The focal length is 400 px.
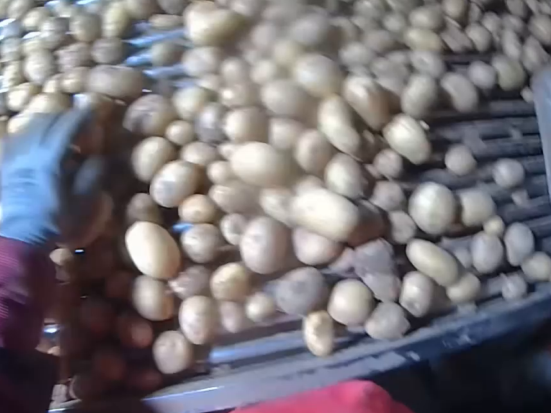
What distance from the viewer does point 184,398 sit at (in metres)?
0.354

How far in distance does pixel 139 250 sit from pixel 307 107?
0.778 feet

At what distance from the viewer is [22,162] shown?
0.338 m

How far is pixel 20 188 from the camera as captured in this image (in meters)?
0.324

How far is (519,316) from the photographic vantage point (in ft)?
1.323

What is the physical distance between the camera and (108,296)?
1.328ft

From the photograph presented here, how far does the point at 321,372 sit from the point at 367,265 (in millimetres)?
123

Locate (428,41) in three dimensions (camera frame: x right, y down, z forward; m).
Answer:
(0.212, -0.240, 0.499)

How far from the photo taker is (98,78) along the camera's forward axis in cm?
44.2

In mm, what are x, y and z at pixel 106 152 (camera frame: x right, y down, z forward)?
(-181, -62, 398)

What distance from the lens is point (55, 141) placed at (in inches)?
13.73

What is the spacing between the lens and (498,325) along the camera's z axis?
394 millimetres

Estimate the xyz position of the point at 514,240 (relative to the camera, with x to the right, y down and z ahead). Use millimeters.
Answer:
(306, 35, 440)

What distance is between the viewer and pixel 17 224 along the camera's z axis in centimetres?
32.2

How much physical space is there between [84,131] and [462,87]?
1.555ft
